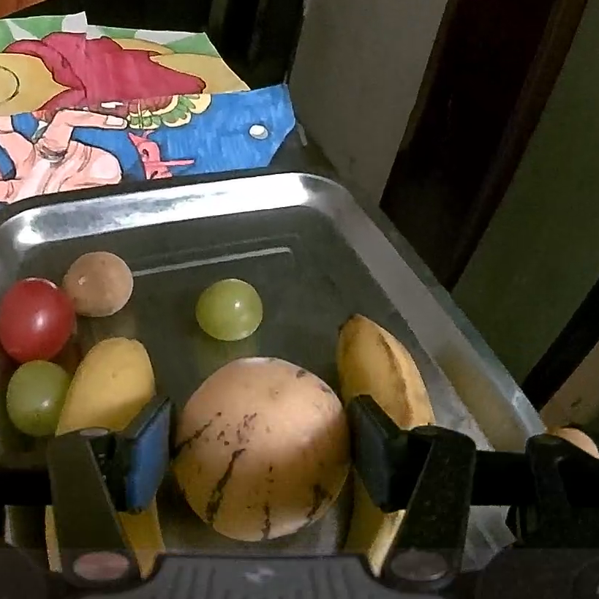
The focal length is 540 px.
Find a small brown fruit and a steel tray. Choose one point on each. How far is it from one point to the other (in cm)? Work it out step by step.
Small brown fruit: pixel (98, 284), depth ≈ 21.0 cm
Steel tray: pixel (175, 209), depth ≈ 27.6 cm
Difference across the image ≈ 4.3 cm
Depth difference = 27.6 - 21.0 = 6.6 cm
Distance = √(difference across the image² + depth difference²) = √(4.3² + 6.6²) = 7.9 cm
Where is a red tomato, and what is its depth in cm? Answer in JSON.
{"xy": [34, 319], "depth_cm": 18.9}
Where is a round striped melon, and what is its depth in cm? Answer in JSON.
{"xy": [262, 447], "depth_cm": 12.9}
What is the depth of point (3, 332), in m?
0.187
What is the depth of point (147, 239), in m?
0.263
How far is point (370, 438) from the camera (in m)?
0.124
